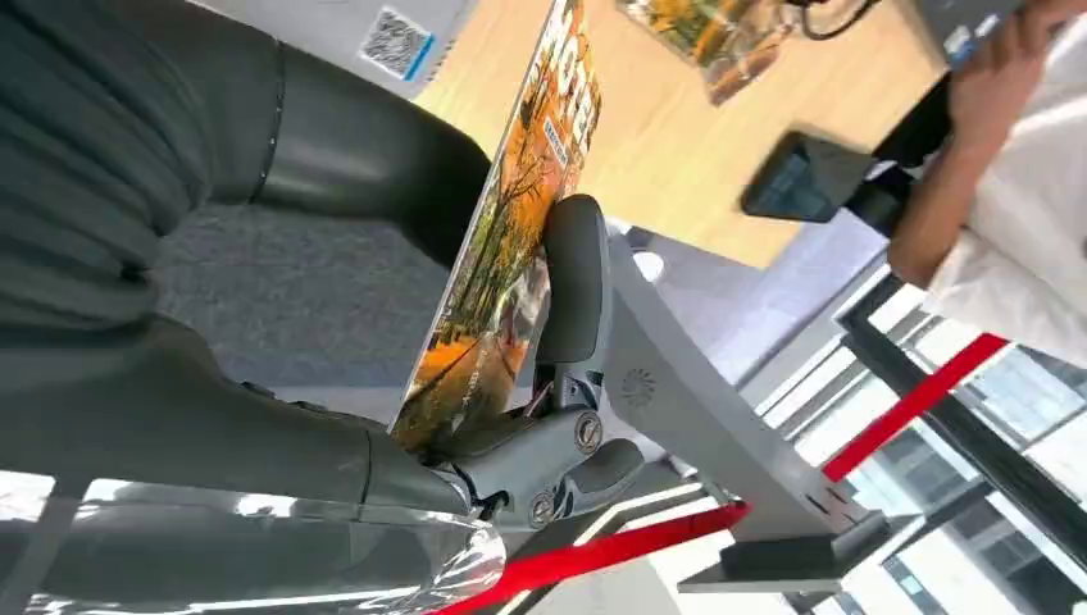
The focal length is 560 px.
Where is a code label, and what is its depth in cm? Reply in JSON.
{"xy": [387, 39], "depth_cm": 21.2}
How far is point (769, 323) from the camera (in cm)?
276.1
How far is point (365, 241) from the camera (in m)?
1.188
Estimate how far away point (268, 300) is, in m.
1.163
